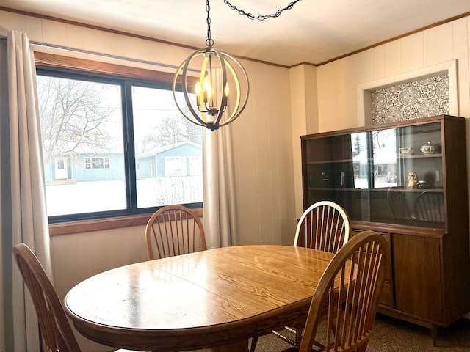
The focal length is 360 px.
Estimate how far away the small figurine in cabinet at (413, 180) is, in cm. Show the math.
Endpoints: (413, 171), (412, 188)
True size ≈ 13.4 cm
Size in pixels = sqrt((413 - 412)^2 + (188 - 171)^2) = 17 px
Distance = focal length * true size / size in pixels = 360 * 13.4 / 17 = 283.8 cm
